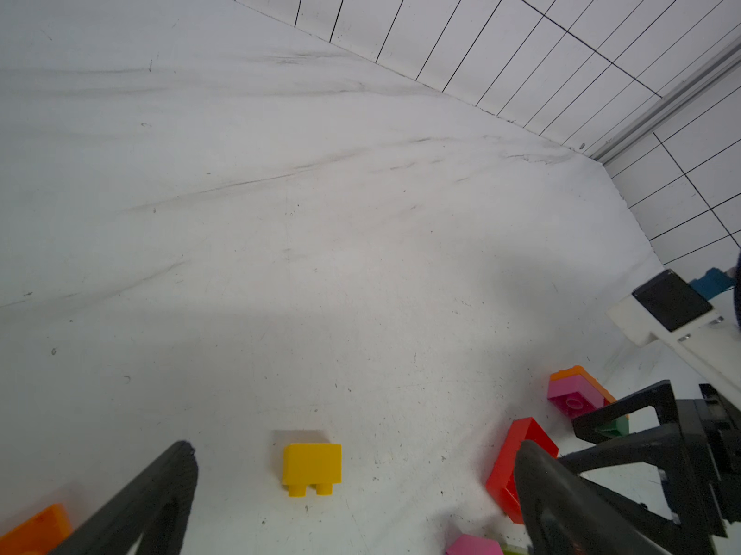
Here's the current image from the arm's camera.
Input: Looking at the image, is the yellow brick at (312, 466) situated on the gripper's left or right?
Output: Looks like left.
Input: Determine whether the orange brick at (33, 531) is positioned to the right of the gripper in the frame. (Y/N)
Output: N
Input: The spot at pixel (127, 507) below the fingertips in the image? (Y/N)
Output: Y.
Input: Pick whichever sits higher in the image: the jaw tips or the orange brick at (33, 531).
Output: The jaw tips are higher in the image.
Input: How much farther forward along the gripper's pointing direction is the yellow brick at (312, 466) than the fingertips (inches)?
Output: The yellow brick at (312, 466): 2.0 in.
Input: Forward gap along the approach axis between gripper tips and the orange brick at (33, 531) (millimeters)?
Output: Approx. 7 mm.
